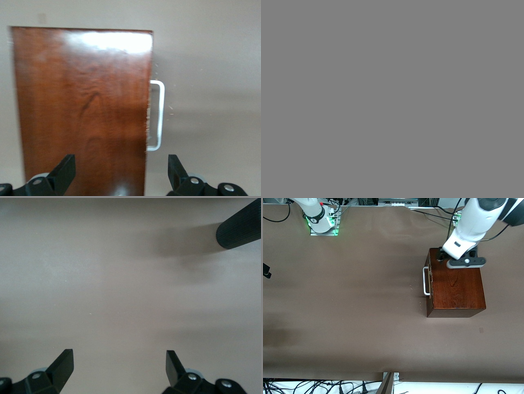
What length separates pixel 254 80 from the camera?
49.4 cm

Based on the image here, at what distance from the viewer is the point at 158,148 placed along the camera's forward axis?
1.760 feet

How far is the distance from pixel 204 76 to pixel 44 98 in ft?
1.463

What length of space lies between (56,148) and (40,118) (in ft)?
0.228

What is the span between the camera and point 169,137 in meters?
0.531

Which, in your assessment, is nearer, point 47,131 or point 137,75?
point 137,75

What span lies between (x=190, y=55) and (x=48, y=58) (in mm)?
391

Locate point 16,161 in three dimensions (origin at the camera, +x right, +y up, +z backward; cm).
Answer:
(-41.4, -22.3, -56.3)

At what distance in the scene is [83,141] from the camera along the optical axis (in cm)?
31.6

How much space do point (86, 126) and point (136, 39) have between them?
19.1 centimetres

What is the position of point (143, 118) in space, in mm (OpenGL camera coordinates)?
(21, -36, -304)

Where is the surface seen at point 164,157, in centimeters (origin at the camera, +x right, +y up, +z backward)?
(11.2, -20.0, -54.4)

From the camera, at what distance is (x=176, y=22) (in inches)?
18.55

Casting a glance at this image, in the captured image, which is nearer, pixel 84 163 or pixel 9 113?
pixel 84 163

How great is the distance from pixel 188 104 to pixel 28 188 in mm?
482

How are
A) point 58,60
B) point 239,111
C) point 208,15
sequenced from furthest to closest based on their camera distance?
point 239,111, point 208,15, point 58,60

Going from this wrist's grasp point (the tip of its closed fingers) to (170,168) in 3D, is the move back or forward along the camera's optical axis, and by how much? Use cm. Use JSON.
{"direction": "back", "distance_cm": 2.7}

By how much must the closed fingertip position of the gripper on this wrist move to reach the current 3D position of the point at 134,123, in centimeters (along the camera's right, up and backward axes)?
(1.6, 1.6, -14.2)

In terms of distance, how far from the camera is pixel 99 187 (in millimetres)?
333

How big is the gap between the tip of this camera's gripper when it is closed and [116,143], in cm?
15.3

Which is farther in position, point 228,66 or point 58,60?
point 228,66

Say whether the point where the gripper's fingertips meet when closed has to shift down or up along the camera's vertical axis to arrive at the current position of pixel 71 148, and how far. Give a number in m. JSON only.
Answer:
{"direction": "down", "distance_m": 0.037}

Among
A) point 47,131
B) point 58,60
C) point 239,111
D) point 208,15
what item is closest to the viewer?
point 58,60

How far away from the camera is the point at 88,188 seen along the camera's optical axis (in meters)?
0.334

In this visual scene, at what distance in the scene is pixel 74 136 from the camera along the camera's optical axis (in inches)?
12.36

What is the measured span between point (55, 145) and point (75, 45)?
0.199 metres

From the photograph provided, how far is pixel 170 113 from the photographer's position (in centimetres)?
51.7
